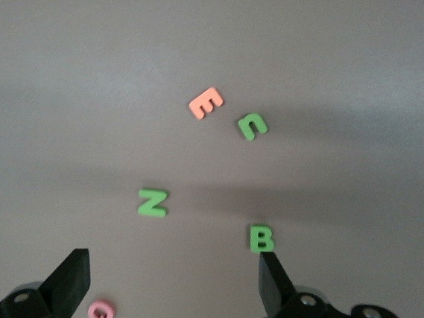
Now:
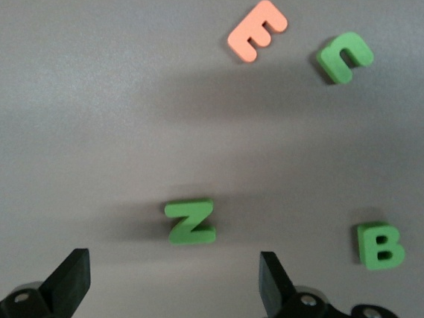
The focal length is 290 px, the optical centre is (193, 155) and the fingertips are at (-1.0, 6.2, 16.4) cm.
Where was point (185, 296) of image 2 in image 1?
[142, 248]
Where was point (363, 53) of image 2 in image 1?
[261, 126]
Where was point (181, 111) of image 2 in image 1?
[157, 137]
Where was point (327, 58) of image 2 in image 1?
[241, 125]
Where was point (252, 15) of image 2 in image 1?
[204, 94]
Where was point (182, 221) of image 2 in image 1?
[147, 201]
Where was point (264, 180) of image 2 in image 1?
[199, 187]
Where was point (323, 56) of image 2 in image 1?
[239, 123]
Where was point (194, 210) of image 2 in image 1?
[155, 195]
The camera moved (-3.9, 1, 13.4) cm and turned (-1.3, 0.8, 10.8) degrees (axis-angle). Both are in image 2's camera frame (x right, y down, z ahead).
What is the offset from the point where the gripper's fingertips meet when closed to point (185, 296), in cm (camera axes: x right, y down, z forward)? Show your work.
In image 1: (142, 248)
Lens distortion: small
With the camera's turn undone = (142, 248) rotated by (1.3, -0.8, -10.8) degrees = (156, 249)
Disparity in y = 249 - 296 = -47 px
Pixels from centre = 249 - 155 = 94 px
Depth = (focal length * move down - pixels from centre * move ahead) / disparity = (290 * 1 - 94 * 13.4) / (-47) = (290 - 1259.6) / (-47) = -969.6 / (-47) = 20.6 cm
Right of the camera = (x - centre x) * depth / focal length = (185 - 193) * 20.6 / 290 = -0.6 cm
Down from the camera = (y - centre y) * depth / focal length = (296 - 155) * 20.6 / 290 = 10.0 cm
Offset = (right, down, depth) - fingertips = (-0.6, 10.0, 20.6) - (-1.0, 6.2, 16.4) = (0.4, 3.8, 4.2) cm
Would the fingertips close on that exact spot? no
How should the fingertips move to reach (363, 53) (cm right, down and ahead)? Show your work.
In image 1: (261, 126)
Lens distortion: small
With the camera's turn undone = (261, 126) rotated by (1.3, -0.8, -10.8) degrees = (250, 108)
Disparity in x = 250 - 363 = -113 px
Pixels from centre = 250 - 193 = 57 px
Depth = (focal length * move right - pixels from centre * move ahead) / disparity = (290 * (-3.9) - 57 * 13.4) / (-113) = (-1131 - 763.8) / (-113) = -1894.8 / (-113) = 16.8 cm
Right of the camera: about 10.0 cm
Down from the camera: about -6.0 cm
Offset = (right, down, depth) - fingertips = (10.0, -6.0, 16.8) - (-1.0, 6.2, 16.4) = (11.0, -12.2, 0.4) cm
Would the fingertips close on that exact spot? no
